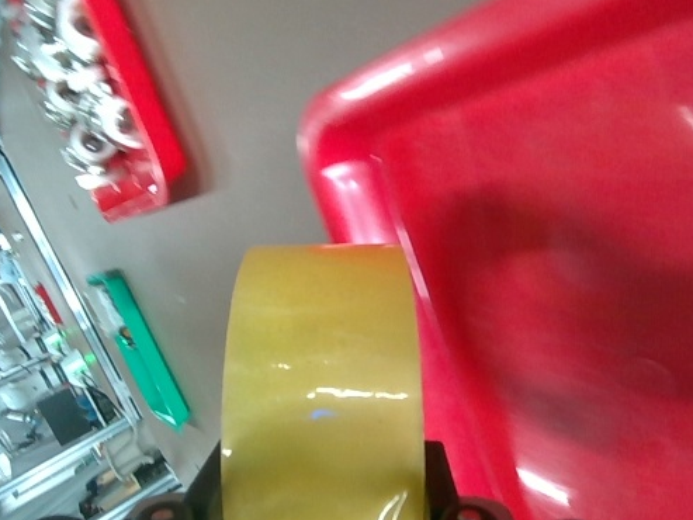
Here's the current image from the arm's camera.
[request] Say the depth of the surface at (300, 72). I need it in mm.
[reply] 290
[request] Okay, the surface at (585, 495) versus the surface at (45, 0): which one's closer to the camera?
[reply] surface at (585, 495)
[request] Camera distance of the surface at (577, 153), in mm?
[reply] 180
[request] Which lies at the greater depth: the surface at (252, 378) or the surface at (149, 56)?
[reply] surface at (149, 56)
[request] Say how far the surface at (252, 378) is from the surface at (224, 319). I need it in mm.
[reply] 472
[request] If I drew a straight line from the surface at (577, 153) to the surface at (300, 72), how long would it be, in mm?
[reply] 162
